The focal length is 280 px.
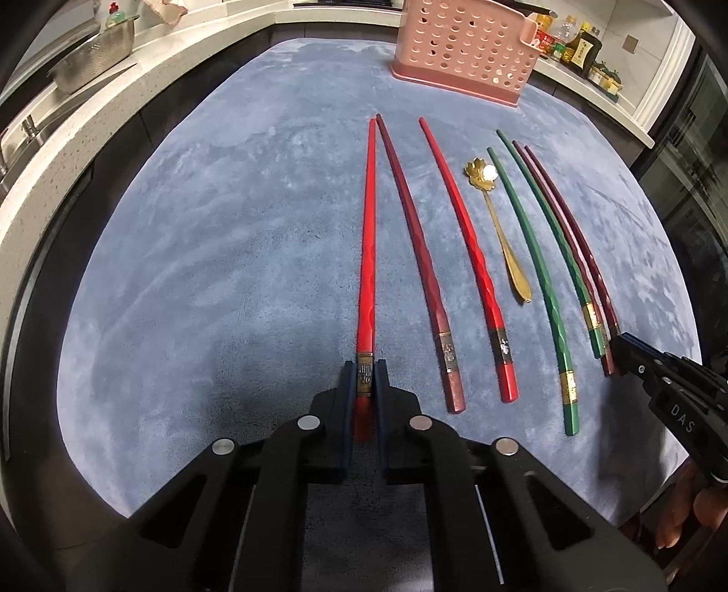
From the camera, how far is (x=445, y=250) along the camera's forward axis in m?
0.160

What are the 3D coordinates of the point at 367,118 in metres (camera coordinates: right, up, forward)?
(0.002, 0.160, 0.216)

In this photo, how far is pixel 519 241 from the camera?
0.563 feet

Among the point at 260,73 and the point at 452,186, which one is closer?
the point at 452,186

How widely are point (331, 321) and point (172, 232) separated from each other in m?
0.123

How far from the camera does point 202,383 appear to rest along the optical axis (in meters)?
0.115

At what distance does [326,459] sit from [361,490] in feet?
0.202

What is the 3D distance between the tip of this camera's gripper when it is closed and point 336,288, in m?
0.043

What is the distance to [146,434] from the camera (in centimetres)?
9.9

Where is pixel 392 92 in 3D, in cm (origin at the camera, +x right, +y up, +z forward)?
(3.0, 22.4, 24.9)

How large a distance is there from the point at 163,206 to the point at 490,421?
24.8cm

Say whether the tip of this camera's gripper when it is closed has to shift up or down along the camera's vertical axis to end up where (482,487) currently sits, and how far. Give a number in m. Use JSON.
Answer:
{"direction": "down", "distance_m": 0.017}

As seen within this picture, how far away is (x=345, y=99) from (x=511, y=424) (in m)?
0.301

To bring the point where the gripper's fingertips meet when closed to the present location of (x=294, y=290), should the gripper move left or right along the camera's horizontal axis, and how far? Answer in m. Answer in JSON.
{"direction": "left", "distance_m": 0.036}

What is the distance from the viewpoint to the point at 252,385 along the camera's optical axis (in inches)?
4.67

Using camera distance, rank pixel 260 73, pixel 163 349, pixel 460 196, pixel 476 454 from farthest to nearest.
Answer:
pixel 260 73 → pixel 460 196 → pixel 163 349 → pixel 476 454

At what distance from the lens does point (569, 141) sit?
0.276 meters

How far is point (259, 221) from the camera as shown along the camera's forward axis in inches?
6.16

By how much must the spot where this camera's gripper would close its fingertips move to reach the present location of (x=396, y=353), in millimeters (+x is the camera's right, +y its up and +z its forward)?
(15, 7, 1)

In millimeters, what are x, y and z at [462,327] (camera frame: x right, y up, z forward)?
(52, -17, 141)

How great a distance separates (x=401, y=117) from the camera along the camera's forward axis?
223mm

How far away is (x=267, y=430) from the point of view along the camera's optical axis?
4.36 inches

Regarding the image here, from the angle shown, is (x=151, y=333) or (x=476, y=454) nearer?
(x=476, y=454)

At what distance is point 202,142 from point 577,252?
330 millimetres

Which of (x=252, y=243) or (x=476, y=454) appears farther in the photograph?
(x=252, y=243)

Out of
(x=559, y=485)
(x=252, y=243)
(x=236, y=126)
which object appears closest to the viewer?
(x=559, y=485)

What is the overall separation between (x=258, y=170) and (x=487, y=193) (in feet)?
0.560
